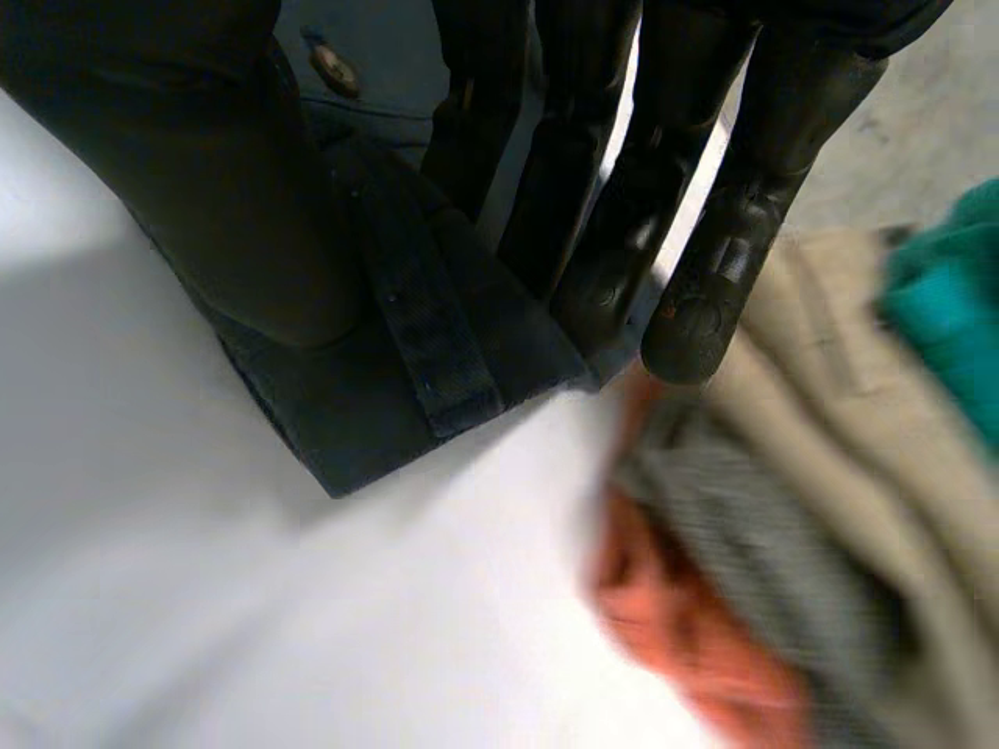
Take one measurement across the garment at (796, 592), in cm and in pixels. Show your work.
Real span ≈ 12.5 cm
Edges: (654, 405), (875, 696)
Span in pixels = sqrt((875 - 654)^2 + (696 - 405)^2) = 365 px
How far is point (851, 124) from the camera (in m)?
0.542
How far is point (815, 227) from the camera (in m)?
0.592
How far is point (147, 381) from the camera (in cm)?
15.9
